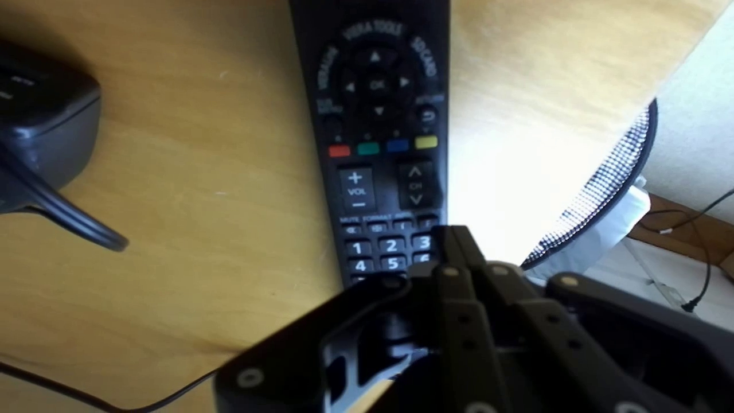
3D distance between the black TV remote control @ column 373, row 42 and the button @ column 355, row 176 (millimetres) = 50
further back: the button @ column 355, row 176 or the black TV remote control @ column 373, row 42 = button
